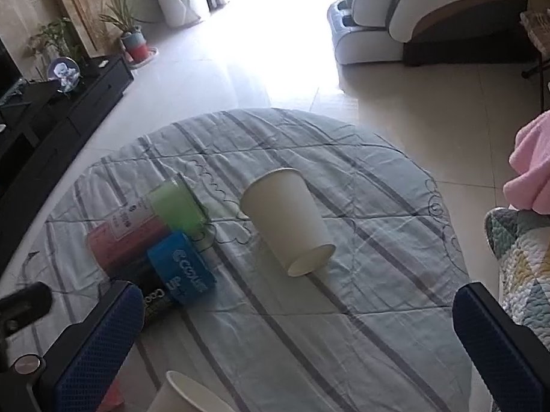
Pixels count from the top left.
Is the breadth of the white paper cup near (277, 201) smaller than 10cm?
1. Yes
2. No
1.
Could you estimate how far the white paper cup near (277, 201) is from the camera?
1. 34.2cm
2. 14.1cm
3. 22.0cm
1.
